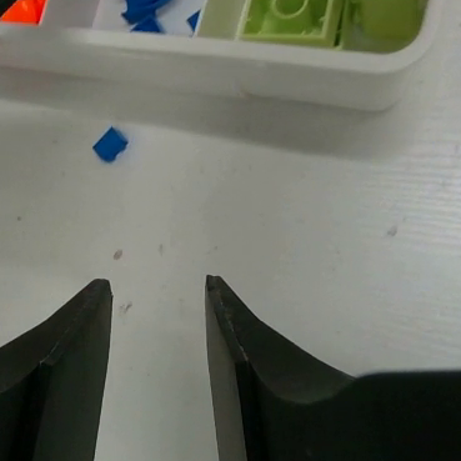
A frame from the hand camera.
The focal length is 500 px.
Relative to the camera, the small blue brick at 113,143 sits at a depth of 25.6 centimetres.
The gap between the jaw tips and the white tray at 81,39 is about 11.4 centimetres.
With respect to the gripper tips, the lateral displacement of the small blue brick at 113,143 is 2.6 centimetres left.
